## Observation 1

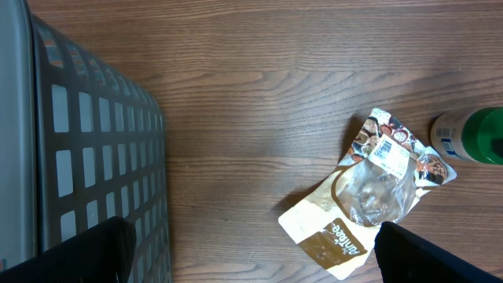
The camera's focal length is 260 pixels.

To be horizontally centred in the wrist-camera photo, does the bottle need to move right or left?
left

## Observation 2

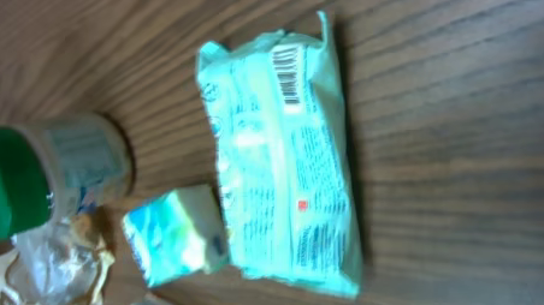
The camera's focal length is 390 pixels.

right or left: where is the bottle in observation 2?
left

